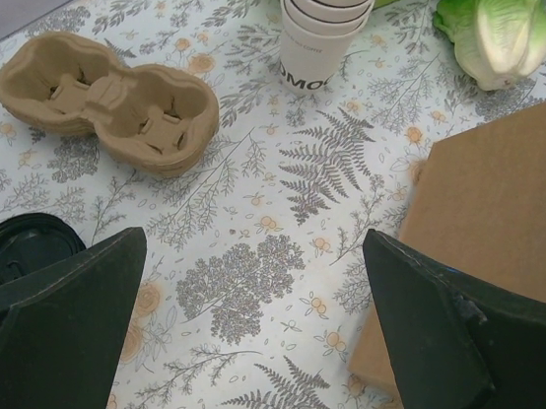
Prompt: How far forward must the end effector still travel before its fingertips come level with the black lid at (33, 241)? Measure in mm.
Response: 104

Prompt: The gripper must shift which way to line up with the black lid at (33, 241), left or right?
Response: left

